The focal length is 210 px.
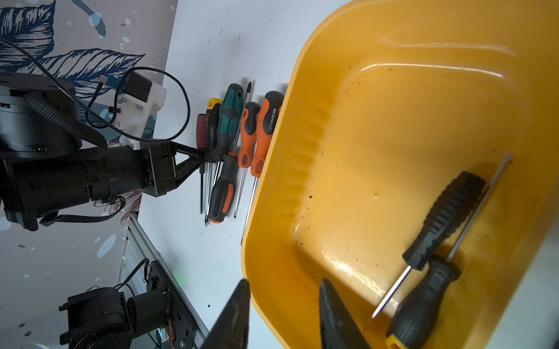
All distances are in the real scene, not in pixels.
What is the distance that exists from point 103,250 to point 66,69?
422 millimetres

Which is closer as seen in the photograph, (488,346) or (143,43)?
(488,346)

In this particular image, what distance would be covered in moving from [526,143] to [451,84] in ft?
0.191

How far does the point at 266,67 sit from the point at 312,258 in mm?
236

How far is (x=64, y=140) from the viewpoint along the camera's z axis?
18.9 centimetres

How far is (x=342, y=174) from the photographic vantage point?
20.8cm

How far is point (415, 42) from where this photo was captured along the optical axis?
156 mm

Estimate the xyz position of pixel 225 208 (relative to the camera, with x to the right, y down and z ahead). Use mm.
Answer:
(-76, 45, 304)

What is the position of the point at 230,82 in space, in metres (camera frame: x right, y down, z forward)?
(-0.078, -0.140, 0.341)

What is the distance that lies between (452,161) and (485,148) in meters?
0.020

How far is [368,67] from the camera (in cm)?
19.1

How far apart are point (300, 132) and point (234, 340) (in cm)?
15.6

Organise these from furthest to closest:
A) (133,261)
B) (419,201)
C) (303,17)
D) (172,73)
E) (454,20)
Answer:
1. (133,261)
2. (172,73)
3. (303,17)
4. (419,201)
5. (454,20)

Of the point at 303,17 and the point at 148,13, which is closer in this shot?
the point at 303,17

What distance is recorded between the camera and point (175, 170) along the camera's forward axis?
280mm

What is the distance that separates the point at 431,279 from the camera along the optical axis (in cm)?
14.6

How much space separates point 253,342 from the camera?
0.276 meters

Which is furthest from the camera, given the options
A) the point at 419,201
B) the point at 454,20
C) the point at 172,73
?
the point at 172,73

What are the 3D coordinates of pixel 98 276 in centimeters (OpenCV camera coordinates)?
(-49.8, 26.2, 59.3)

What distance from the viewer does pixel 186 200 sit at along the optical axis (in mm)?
410

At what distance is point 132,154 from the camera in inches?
9.89

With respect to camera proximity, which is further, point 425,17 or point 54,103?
point 54,103

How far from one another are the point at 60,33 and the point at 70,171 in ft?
1.392
